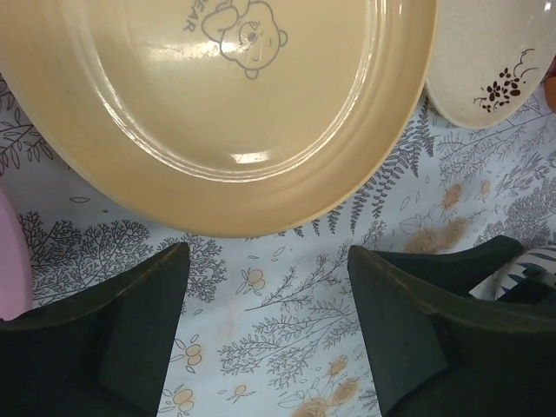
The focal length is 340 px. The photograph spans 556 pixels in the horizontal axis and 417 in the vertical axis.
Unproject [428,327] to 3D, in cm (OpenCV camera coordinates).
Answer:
(3.5, 2.6, 7.5)

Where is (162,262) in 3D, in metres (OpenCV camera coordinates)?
(-0.038, 0.018, 0.119)

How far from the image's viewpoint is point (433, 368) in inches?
2.88

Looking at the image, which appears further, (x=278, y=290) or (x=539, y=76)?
(x=539, y=76)

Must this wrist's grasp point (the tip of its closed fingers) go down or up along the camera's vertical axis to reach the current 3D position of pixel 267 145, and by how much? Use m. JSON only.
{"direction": "up", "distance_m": 0.054}

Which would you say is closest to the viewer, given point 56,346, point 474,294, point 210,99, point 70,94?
point 56,346

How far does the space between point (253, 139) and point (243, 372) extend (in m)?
0.165

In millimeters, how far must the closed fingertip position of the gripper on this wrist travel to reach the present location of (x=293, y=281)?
92

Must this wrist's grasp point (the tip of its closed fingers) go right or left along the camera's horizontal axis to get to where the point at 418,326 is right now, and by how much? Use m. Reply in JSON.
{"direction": "right", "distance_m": 0.036}

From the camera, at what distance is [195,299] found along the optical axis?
20.3 cm

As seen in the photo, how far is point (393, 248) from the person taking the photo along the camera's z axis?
271 millimetres

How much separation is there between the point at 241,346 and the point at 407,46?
211mm

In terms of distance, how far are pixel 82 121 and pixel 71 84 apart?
0.014 m

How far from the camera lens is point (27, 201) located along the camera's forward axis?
148mm

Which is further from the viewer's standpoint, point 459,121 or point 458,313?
point 459,121

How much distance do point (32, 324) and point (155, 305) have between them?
49mm

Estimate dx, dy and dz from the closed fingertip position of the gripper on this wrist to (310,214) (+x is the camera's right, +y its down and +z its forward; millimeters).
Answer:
(23, -17, 36)

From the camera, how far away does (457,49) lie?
0.228 meters

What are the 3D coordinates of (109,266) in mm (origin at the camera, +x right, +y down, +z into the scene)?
(-83, 28, 174)

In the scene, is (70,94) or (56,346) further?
(70,94)

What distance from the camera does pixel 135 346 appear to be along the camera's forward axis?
0.094 metres

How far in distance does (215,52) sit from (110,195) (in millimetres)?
81

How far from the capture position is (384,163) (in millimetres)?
236

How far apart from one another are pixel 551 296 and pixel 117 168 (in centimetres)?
26.2

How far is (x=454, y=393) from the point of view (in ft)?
0.219

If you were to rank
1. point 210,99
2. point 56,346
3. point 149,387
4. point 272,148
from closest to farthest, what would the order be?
point 56,346 < point 149,387 < point 210,99 < point 272,148

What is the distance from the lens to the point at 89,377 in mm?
71
